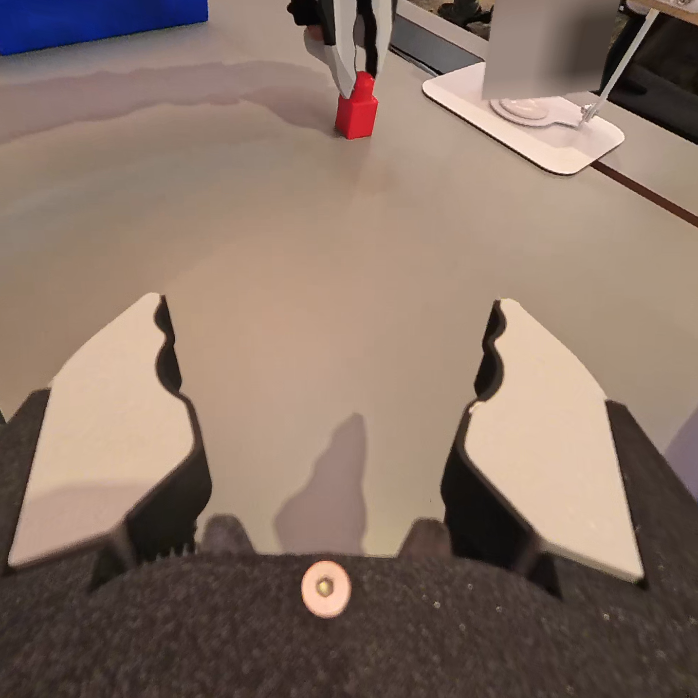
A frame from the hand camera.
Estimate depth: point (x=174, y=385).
Roughly 0.101 m.
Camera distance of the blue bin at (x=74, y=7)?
0.408 m or so.
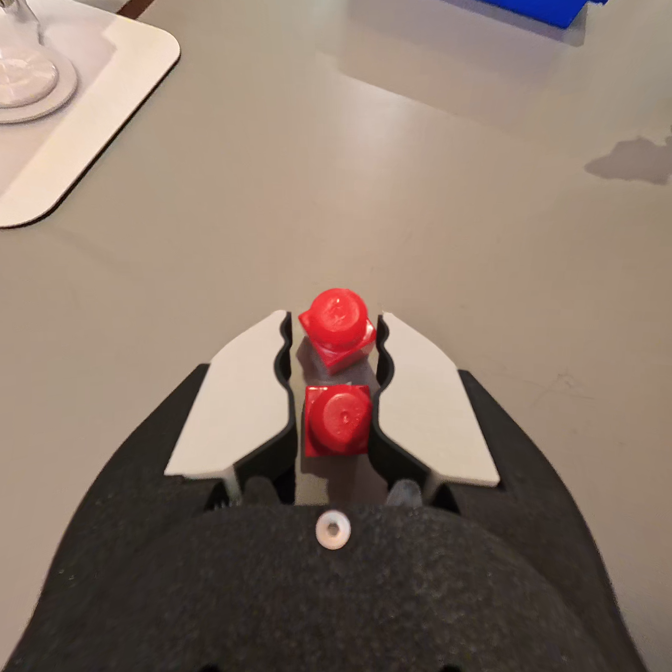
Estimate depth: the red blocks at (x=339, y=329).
Roughly 0.125 m.
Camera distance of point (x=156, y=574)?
0.044 m or so.
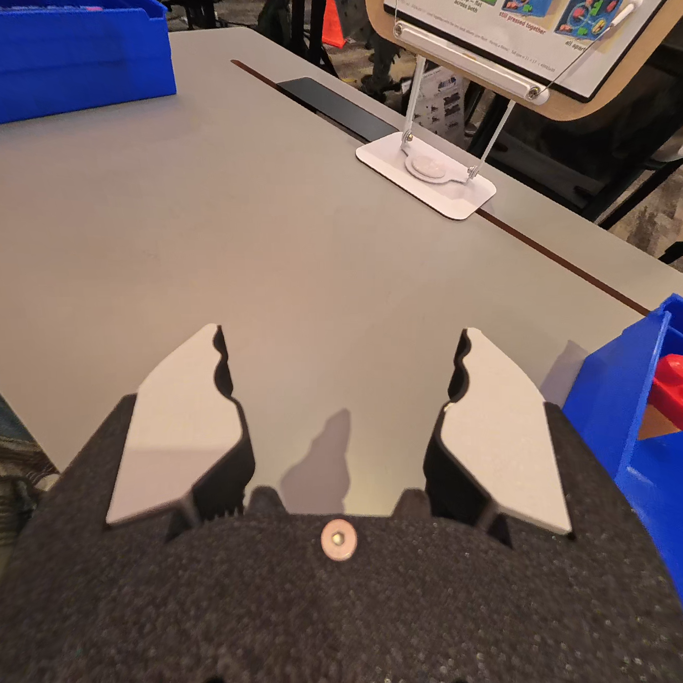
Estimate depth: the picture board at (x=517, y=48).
Roughly 0.329 m.
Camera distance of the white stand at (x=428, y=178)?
0.485 m or so.
